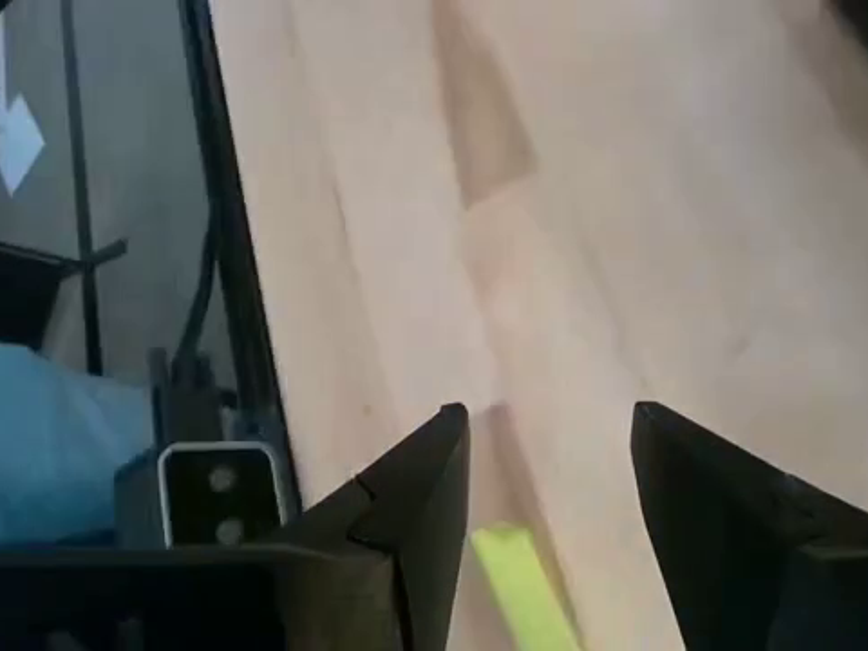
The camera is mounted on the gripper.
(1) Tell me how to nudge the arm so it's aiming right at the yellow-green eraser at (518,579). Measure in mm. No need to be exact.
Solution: Left by 6 millimetres; down by 76 millimetres
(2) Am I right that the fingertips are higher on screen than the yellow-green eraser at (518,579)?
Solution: Yes
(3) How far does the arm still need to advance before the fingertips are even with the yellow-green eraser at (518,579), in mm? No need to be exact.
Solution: About 41 millimetres
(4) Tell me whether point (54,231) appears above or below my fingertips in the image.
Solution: Above
